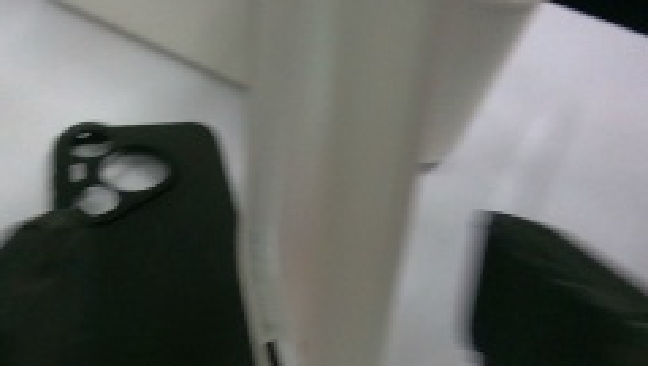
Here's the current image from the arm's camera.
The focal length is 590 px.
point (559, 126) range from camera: 35.7 centimetres.
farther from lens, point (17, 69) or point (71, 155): Point (17, 69).
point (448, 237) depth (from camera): 27.7 centimetres.
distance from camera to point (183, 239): 23.0 centimetres.
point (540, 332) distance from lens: 8.2 centimetres.
